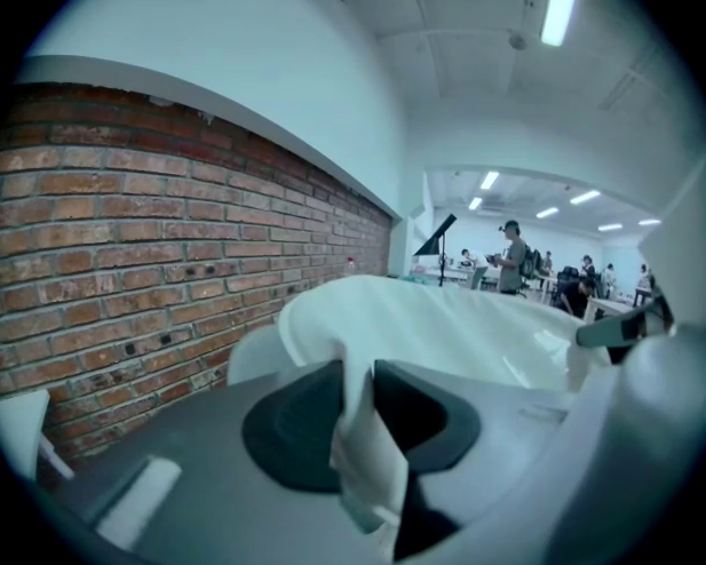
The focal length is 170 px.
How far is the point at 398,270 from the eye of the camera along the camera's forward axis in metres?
2.010

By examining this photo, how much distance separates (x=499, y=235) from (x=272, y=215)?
625.0 centimetres

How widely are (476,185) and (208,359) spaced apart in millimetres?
5527

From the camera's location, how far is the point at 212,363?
0.457 m

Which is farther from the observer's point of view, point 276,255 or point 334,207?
point 334,207

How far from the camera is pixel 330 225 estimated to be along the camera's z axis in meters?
0.938

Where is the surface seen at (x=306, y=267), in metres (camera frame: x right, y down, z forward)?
(-0.230, -0.076, 0.825)

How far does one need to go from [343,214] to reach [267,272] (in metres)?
0.634

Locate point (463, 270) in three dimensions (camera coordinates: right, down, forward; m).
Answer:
(2.694, -0.277, 3.757)

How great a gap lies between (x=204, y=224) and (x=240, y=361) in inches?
15.79

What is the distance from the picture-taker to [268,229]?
599mm

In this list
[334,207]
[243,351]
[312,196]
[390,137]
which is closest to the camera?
[243,351]

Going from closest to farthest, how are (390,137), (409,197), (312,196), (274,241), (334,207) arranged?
(274,241) → (312,196) → (334,207) → (390,137) → (409,197)

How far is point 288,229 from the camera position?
689 mm

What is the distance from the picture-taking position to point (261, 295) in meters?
0.622

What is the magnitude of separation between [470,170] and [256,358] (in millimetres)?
2597

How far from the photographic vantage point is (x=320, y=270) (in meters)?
0.933

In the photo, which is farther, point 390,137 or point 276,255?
point 390,137

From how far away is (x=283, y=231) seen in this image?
664mm

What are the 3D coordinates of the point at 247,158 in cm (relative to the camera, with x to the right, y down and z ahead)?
(-35.9, -42.0, 45.1)

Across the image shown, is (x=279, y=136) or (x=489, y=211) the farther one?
(x=489, y=211)

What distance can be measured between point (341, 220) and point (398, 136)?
1314 millimetres

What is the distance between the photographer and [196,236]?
37.9 centimetres
